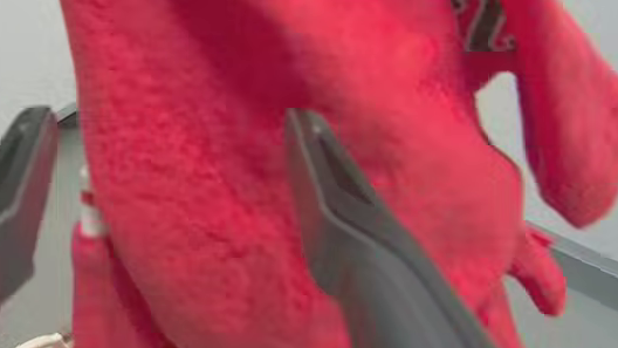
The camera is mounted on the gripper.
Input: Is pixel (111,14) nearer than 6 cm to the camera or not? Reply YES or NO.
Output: NO
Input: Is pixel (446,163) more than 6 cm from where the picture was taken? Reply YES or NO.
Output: YES
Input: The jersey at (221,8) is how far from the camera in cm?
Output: around 12.7 cm
